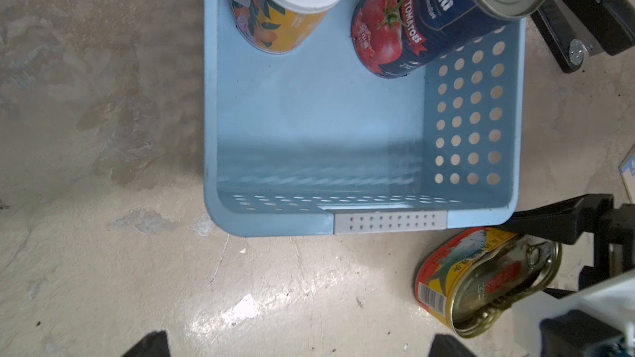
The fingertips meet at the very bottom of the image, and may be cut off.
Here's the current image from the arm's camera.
In a straight line, how far is the light blue basket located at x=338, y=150 from the fingertips in cm? Reply in plain English.
About 16.6 centimeters.

